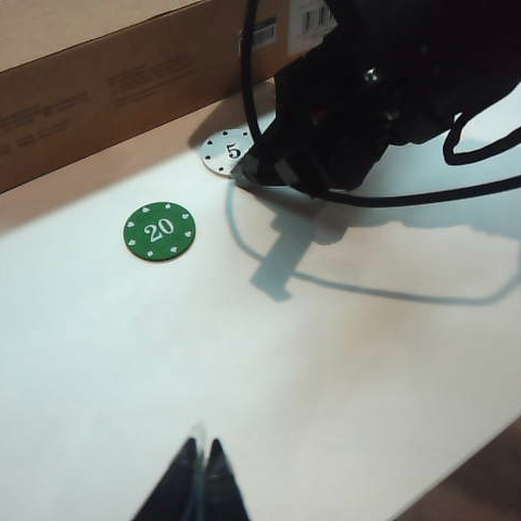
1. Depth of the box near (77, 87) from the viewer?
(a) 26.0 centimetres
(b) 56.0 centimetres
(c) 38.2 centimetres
a
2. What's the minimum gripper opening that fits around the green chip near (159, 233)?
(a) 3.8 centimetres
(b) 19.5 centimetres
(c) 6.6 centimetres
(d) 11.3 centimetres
a
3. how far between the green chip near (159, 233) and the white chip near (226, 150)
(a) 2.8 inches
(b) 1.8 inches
a
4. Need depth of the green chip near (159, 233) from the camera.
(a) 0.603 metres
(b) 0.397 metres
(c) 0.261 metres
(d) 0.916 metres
c
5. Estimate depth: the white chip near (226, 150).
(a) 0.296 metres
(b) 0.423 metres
a
